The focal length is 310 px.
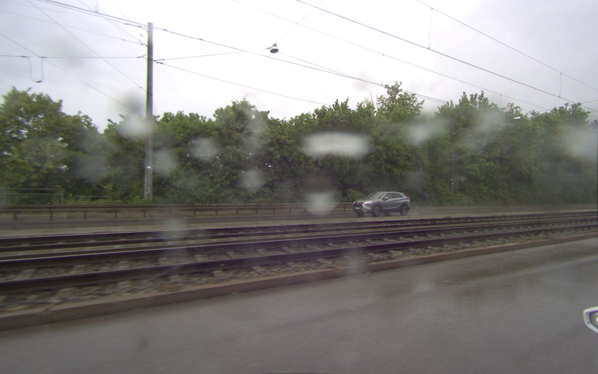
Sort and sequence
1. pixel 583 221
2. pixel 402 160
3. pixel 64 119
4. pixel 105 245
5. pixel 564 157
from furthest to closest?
1. pixel 564 157
2. pixel 402 160
3. pixel 64 119
4. pixel 583 221
5. pixel 105 245

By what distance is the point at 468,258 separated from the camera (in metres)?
6.96

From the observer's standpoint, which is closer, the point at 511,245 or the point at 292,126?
the point at 511,245

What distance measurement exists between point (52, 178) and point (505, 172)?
55.7 meters

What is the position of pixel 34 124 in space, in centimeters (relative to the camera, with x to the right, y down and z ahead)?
(-1678, -391, 1930)

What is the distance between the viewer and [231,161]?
23645mm

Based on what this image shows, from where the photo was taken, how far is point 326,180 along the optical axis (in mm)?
29079

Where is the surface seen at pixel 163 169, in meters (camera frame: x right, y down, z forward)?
(-9.45, -1.34, 21.10)

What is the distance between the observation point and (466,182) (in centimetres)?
4330

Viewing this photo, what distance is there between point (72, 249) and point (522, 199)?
60556mm

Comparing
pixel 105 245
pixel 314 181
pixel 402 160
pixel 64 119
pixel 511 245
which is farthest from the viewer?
pixel 402 160

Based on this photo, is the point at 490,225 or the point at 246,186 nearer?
the point at 490,225

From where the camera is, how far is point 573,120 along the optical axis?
5651cm

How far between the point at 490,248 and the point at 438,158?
33.3m

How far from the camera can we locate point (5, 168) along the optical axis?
1916 cm

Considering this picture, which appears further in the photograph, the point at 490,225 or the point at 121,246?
the point at 490,225

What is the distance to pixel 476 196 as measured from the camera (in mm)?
43206

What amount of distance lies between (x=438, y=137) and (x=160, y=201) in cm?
3448

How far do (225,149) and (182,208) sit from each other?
743 cm

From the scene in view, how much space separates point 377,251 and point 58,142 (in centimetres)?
2401

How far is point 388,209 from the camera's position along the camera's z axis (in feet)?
68.8

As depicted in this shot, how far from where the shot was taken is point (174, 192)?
21.0m

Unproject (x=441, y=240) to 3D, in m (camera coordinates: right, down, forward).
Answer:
(3.80, 1.32, 8.33)
